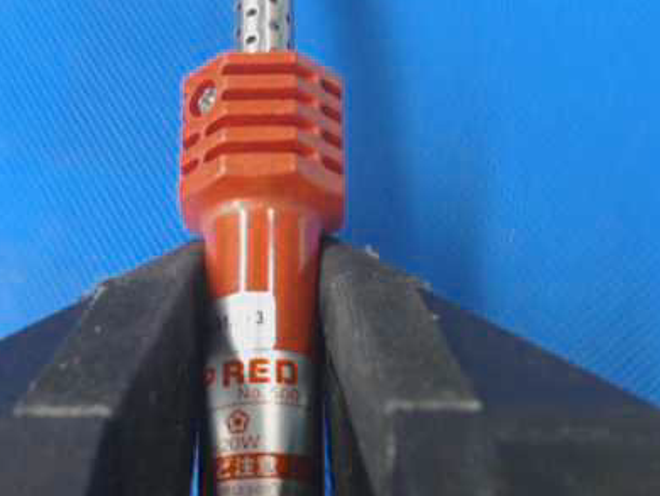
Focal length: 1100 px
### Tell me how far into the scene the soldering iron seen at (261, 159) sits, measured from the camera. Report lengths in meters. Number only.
0.147

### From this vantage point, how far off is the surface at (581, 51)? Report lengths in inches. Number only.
7.4

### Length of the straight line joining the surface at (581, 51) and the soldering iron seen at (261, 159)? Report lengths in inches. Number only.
2.7

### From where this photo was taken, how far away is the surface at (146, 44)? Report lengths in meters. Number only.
0.198

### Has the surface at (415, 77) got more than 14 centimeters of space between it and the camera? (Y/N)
Y.

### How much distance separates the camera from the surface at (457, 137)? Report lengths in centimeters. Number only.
18.7

